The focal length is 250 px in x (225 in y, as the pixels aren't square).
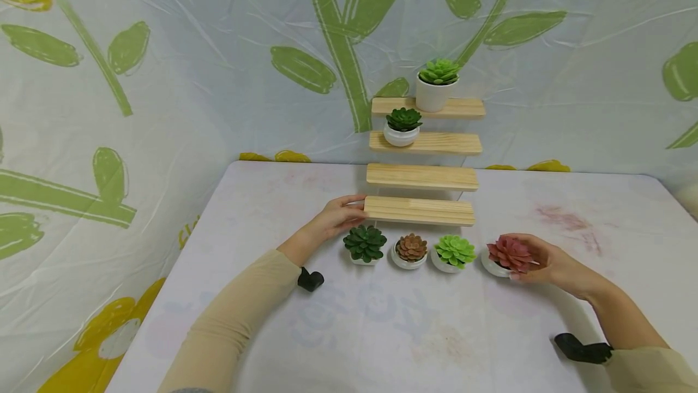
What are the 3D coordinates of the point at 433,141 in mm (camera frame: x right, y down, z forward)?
(175, -111, 478)

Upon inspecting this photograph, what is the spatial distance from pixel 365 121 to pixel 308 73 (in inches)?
6.33

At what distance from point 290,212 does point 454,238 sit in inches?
13.14

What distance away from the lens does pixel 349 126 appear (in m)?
0.56

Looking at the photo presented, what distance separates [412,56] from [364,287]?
17.23 inches

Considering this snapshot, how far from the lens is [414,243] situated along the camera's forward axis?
1.424ft

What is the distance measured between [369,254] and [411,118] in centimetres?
25.8

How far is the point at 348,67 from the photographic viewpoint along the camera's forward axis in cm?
45.2

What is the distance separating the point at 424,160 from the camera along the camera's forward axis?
61.8 cm

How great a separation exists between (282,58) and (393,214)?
0.35 m

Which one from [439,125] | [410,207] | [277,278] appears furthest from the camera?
[439,125]

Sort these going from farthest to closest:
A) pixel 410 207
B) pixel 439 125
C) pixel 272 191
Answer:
1. pixel 272 191
2. pixel 439 125
3. pixel 410 207

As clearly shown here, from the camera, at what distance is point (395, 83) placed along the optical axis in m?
0.47

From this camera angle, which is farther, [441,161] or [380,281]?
[441,161]

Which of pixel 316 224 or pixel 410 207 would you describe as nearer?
pixel 316 224

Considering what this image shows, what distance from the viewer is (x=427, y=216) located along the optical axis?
46.8 cm

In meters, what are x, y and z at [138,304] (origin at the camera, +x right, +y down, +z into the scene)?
(-0.403, 0.239, 0.510)

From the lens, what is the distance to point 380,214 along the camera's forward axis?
474mm

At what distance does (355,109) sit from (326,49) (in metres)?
0.13

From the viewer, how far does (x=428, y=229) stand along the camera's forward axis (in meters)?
0.50

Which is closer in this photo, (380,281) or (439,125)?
(380,281)

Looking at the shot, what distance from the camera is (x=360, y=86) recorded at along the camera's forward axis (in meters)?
0.48

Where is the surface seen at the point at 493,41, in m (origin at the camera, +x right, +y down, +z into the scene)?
(0.237, -0.260, 0.394)
